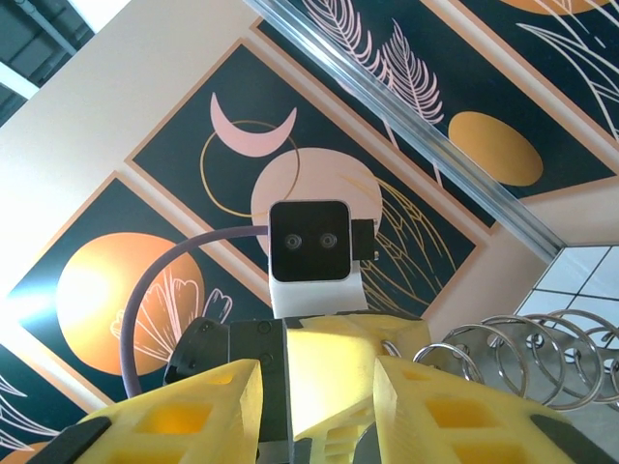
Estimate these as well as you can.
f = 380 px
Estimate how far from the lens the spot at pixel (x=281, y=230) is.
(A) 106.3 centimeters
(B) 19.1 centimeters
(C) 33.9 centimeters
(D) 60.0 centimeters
B
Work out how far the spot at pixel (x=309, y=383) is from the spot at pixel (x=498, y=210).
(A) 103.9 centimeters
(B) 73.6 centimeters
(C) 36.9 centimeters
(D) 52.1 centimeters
B
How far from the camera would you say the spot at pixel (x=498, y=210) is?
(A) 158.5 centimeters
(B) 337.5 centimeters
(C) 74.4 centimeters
C
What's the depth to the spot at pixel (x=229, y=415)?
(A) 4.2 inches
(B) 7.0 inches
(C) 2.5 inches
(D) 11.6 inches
C
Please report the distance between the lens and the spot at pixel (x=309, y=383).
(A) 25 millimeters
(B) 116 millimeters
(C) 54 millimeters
B
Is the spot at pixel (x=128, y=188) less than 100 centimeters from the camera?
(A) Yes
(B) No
A
